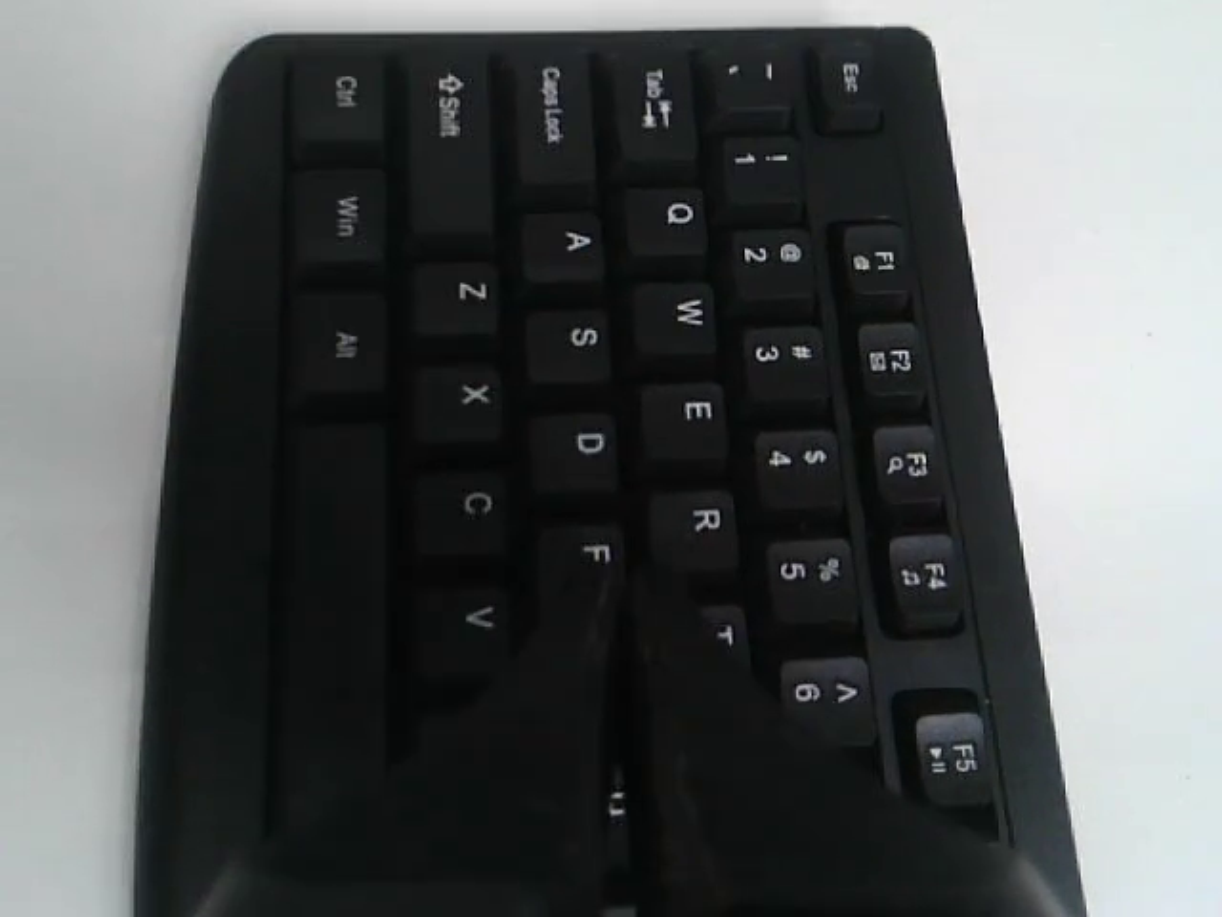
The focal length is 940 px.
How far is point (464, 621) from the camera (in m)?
0.149
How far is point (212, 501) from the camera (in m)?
0.155
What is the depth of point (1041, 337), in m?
0.197
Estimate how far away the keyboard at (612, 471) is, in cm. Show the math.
Real span ≈ 14.3 cm
Opposite edges: (167, 474), (1005, 470)
Apparent span = √((1005 − 167)² + (474 − 470)²) = 838 px
Distance = focal length × real span ÷ apparent span = 940 × 14.3 ÷ 838 = 16.0 cm
